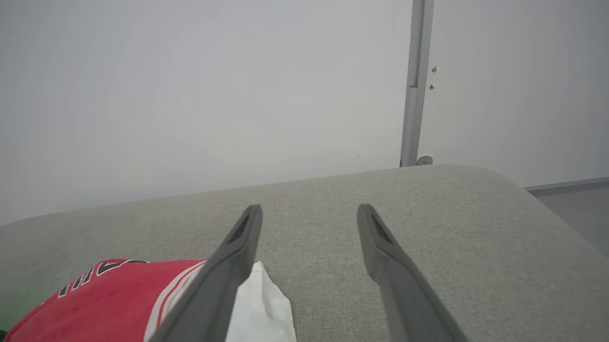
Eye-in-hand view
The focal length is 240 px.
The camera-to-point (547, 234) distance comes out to 27.0 cm.
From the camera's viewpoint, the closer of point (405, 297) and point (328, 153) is point (405, 297).
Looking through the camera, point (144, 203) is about 46.0 cm away.
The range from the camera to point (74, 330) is 18.9 cm.
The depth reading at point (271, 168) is 60.3 cm.
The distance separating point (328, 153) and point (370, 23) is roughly 29.1 cm.
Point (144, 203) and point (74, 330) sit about 30.5 cm from each other.
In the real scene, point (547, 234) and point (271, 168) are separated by 50.7 cm, point to point.
